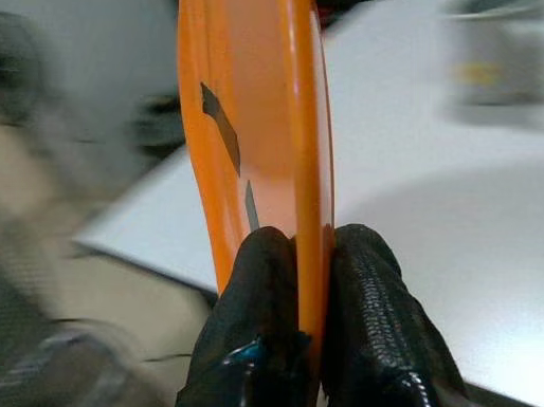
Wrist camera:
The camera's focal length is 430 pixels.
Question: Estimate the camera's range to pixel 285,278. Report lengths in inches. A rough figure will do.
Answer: ~3 inches.

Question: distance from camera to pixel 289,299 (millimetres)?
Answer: ~68 millimetres.

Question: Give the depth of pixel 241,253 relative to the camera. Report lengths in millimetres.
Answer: ~80 millimetres.

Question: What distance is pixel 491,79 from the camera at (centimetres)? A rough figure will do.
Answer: ~35 centimetres.

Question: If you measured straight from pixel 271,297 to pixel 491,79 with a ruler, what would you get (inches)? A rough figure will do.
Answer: ~14 inches.

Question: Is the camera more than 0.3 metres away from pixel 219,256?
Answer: Nope.

